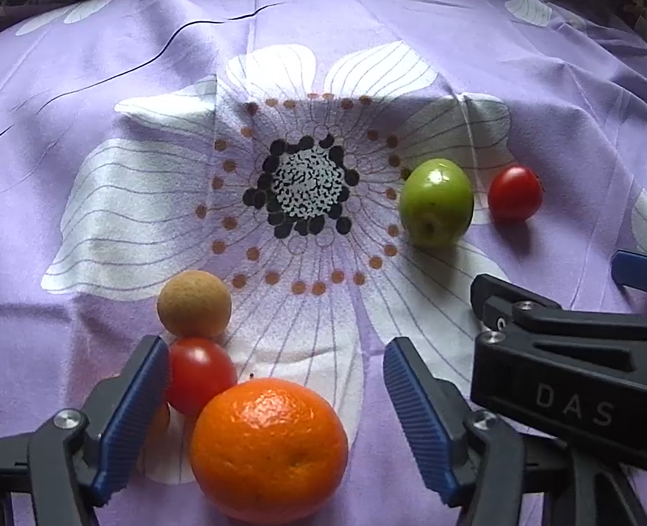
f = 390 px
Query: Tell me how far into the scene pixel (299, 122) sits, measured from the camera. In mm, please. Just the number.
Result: 171
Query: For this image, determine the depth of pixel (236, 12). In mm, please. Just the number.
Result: 280
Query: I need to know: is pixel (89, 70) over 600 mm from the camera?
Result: no
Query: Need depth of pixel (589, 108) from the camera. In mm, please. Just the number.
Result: 230
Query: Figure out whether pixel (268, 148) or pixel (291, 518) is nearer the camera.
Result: pixel (291, 518)
